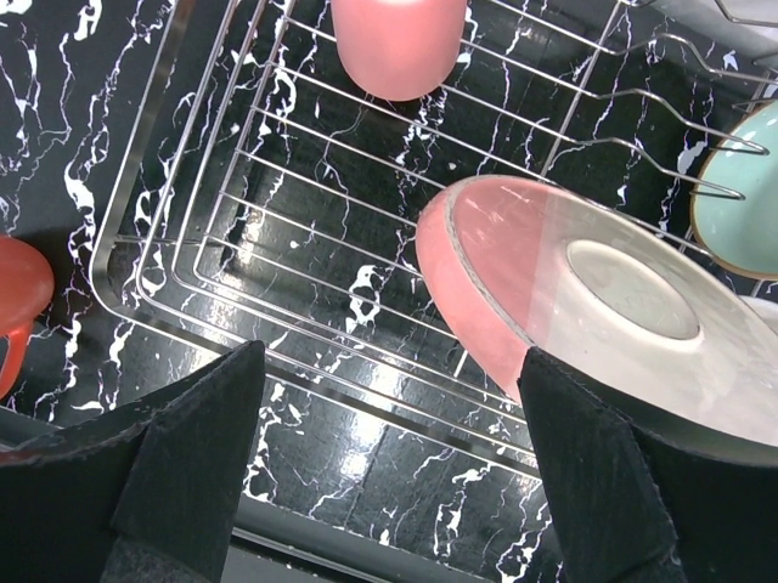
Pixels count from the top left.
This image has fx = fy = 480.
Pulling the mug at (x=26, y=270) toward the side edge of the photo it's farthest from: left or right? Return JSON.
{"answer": "right"}
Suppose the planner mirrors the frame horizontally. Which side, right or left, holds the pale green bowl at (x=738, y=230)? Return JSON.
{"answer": "left"}
